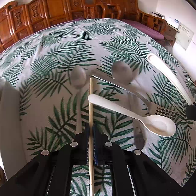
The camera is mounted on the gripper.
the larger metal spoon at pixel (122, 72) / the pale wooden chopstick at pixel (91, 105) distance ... 8.7 centimeters
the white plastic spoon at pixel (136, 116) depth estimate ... 13.7 centimeters
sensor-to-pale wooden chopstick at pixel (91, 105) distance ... 14.0 centimeters
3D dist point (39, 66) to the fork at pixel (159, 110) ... 28.3 centimeters
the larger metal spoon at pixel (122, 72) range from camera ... 16.8 centimeters
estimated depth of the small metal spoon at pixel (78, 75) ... 17.5 centimeters
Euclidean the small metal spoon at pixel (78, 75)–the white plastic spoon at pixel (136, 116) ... 12.9 centimeters
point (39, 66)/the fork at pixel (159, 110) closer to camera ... the fork at pixel (159, 110)
